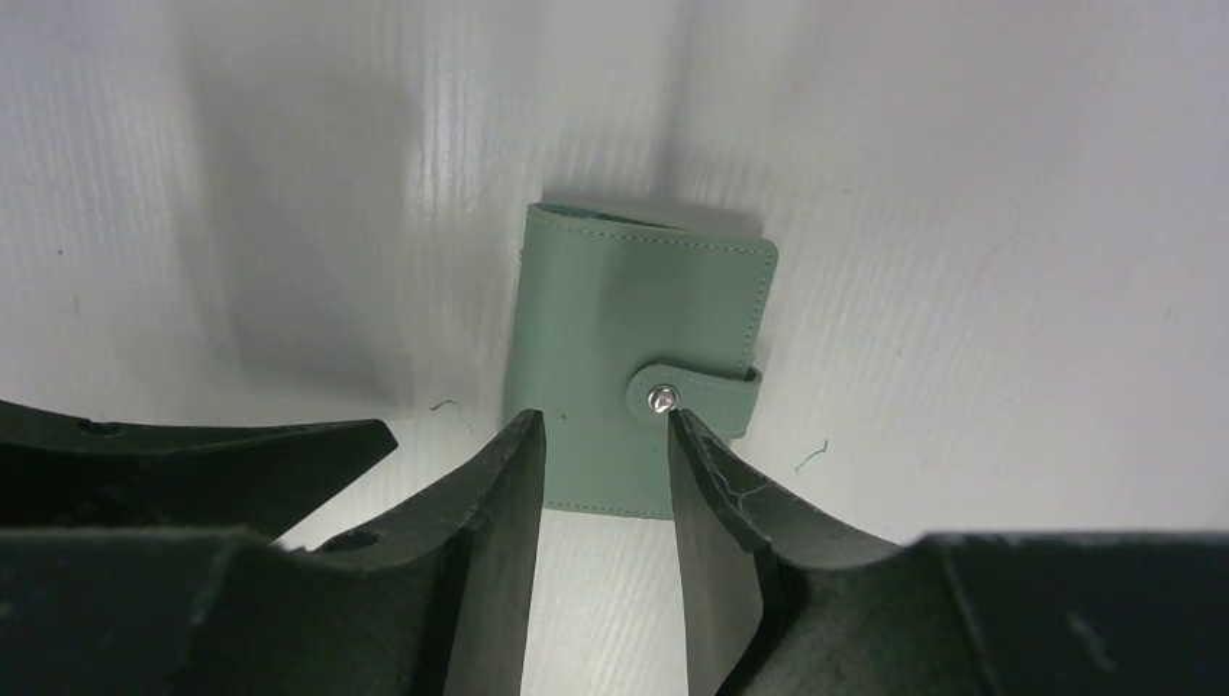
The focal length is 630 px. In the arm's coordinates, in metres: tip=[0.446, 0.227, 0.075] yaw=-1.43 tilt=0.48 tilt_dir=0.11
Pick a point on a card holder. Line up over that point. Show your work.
Card holder: at (642, 293)
Where the gripper would land: (603, 340)
Error right in the image ~ 0.012 m
Error up in the image ~ 0.015 m
Image right, in the arm's axes = (cos(yaw), sin(yaw)) = (cos(-1.43), sin(-1.43)) = (0.140, -0.990)
Image up, in the arm's axes = (-sin(yaw), cos(yaw)) = (0.990, 0.140)
Move = error right * image right + error up * image up = 0.012 * (0.140, -0.990) + 0.015 * (0.990, 0.140) = (0.017, -0.010) m
Target = tip + move = (0.446, 0.227) + (0.017, -0.010) = (0.463, 0.217) m
Distance to move = sqrt(0.017**2 + (-0.010)**2) = 0.01972 m
Already lined up (within 0.02 m)? 0.01972 < 0.02, so yes
